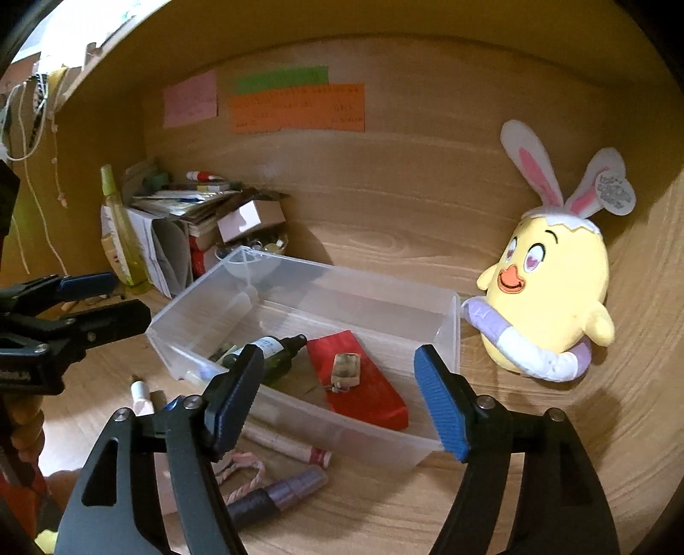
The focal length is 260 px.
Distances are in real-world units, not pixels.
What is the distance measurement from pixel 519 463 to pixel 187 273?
47.6 cm

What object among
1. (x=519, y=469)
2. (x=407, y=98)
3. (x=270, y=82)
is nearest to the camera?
(x=519, y=469)

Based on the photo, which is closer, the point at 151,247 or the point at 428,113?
the point at 428,113

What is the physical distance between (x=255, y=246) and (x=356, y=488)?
0.310 meters

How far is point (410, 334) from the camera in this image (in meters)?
0.290

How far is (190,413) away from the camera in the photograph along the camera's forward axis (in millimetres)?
66

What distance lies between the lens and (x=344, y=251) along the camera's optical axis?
1.286ft

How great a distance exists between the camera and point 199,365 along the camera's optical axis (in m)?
0.175

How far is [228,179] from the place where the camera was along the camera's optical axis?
1.275ft

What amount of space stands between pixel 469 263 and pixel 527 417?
303 millimetres

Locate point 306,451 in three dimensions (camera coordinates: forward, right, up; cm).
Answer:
(17.6, -2.4, -13.1)

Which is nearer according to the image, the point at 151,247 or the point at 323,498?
the point at 323,498

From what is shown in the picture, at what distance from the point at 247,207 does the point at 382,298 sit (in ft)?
0.684

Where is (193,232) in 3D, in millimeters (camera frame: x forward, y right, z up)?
(330, -204, 72)

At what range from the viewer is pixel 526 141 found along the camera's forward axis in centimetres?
20.1

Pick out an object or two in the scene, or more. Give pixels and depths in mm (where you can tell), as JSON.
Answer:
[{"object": "red packet", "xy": [368, 393], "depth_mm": 208}, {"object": "small brown charm", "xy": [345, 366], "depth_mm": 230}, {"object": "dark green bottle", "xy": [274, 352], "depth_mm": 222}, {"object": "purple tube", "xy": [278, 493], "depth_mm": 137}, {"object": "clear plastic bin", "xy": [453, 325]}]

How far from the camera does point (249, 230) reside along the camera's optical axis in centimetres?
34.2

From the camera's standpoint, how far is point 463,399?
73mm
